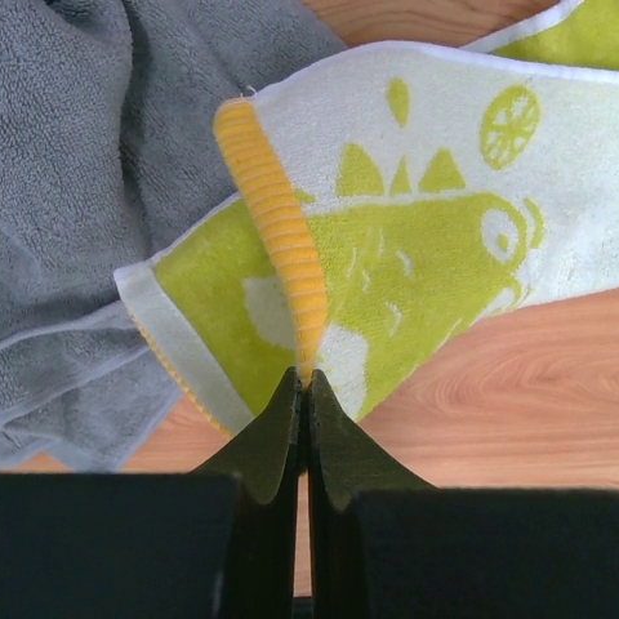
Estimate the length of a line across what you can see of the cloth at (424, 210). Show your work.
Actual size ≈ 11.4 cm
Edge pixels: (355, 50), (473, 321)
Apparent size = √((473 - 355)² + (321 - 50)²) = 296 px
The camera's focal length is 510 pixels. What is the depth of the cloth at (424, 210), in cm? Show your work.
Depth = focal length · actual size / apparent size = 510 · 11.4 / 296 = 19.6 cm
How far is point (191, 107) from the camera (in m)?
0.204
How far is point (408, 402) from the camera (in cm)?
29.9
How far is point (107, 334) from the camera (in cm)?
25.0
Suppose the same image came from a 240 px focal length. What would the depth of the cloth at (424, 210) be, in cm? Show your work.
Depth = focal length · actual size / apparent size = 240 · 11.4 / 296 = 9.2 cm
